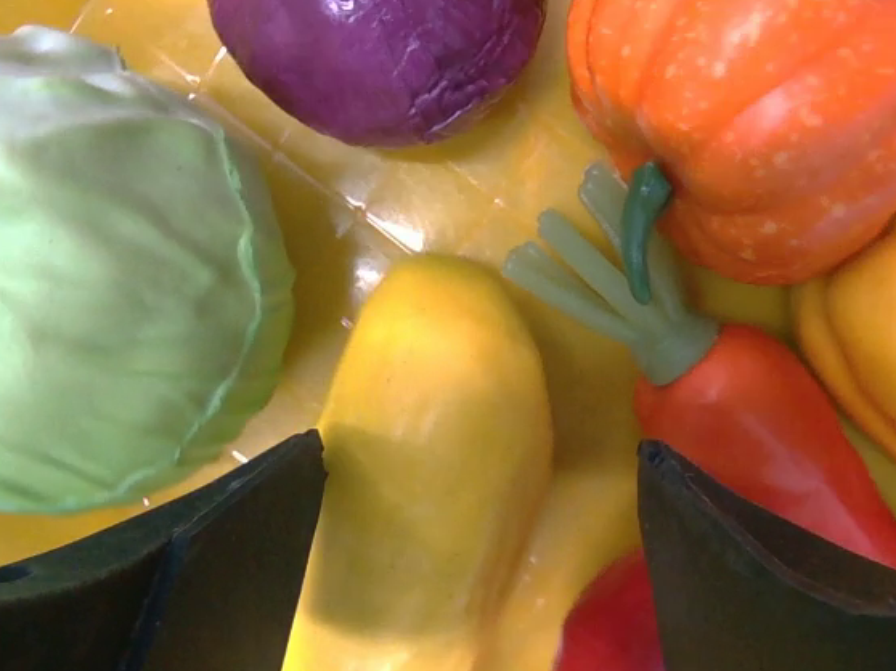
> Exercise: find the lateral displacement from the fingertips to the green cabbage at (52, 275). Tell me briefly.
Around 6.9 cm left.
